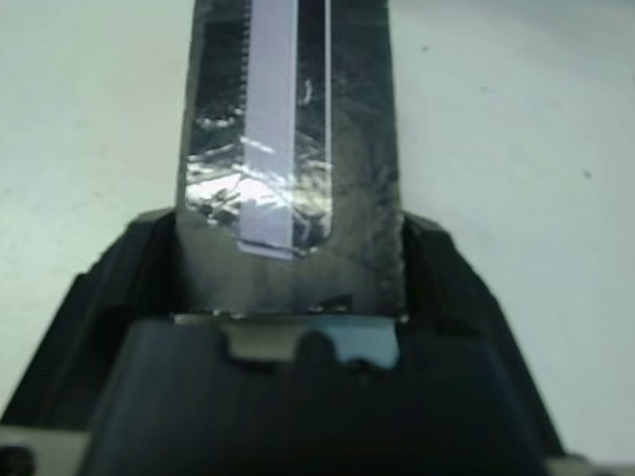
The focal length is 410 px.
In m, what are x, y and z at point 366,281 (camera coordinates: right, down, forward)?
(0.012, 0.011, 0.100)

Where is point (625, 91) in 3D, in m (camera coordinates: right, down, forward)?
(0.138, -0.066, 0.198)

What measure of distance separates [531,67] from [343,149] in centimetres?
13.1

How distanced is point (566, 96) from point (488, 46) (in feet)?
0.132

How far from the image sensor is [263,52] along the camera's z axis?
114 mm

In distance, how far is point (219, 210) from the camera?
0.102 meters

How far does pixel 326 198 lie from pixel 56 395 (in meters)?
0.071

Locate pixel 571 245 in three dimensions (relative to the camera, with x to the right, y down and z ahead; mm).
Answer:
(97, 3, 166)

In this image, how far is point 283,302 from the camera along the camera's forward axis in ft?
0.314

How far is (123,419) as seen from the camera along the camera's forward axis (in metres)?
0.044

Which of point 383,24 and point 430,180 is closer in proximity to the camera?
point 383,24

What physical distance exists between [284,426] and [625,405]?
0.155 metres

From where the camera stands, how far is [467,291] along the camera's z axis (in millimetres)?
88

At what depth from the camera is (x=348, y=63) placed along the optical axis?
0.379 feet

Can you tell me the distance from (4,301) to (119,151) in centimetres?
6.1

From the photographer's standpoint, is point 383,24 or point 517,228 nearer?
point 383,24

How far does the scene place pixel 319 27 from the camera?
0.117 m

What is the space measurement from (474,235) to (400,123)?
53 millimetres

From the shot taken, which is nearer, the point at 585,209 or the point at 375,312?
the point at 375,312

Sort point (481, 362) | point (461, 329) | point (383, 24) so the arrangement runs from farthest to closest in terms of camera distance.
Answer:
point (383, 24)
point (461, 329)
point (481, 362)

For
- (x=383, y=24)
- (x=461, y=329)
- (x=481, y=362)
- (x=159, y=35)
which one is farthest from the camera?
(x=159, y=35)

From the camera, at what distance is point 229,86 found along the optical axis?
110 mm

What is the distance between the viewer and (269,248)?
0.327ft
